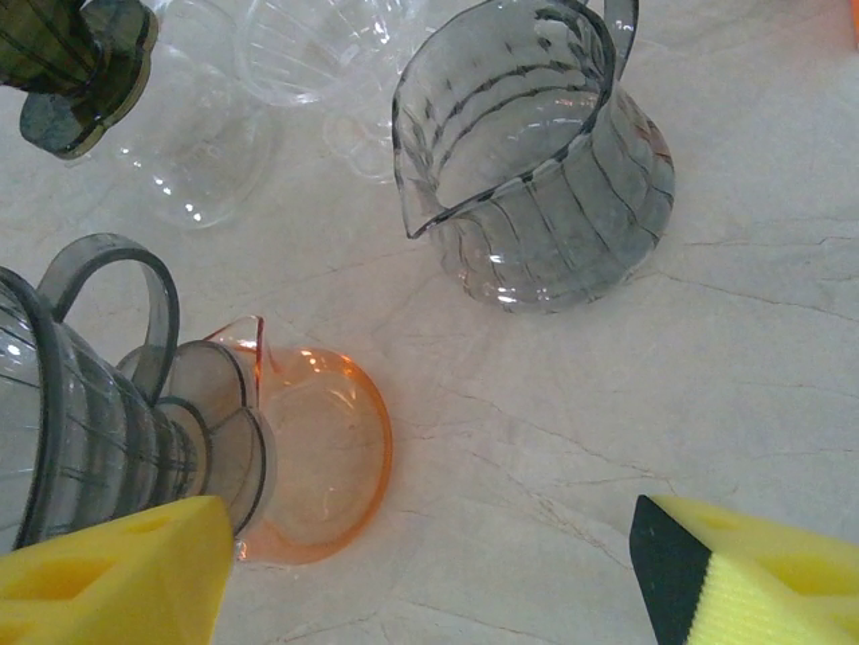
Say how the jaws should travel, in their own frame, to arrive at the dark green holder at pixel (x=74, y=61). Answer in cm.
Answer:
Move the gripper 17.1 centimetres to the left, 7.5 centimetres up and 21.4 centimetres forward.
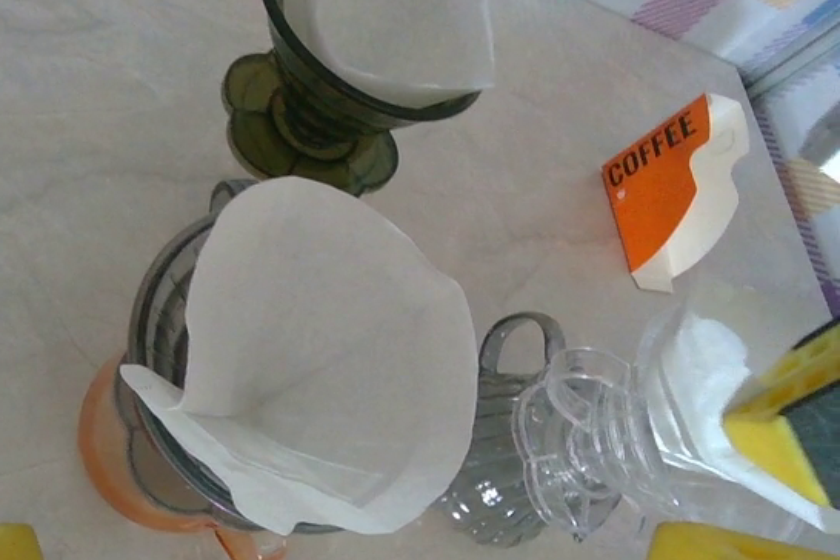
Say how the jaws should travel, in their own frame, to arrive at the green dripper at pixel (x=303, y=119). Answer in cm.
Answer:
Move the gripper 1.6 centimetres to the left, 3.7 centimetres up and 22.1 centimetres forward.
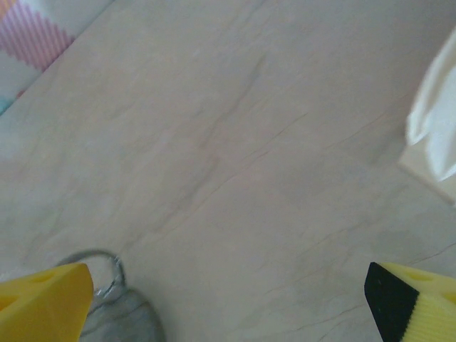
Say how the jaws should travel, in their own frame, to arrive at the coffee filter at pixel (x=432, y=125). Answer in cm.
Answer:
Move the gripper 10.2 centimetres to the right, 3.2 centimetres up and 6.7 centimetres forward.
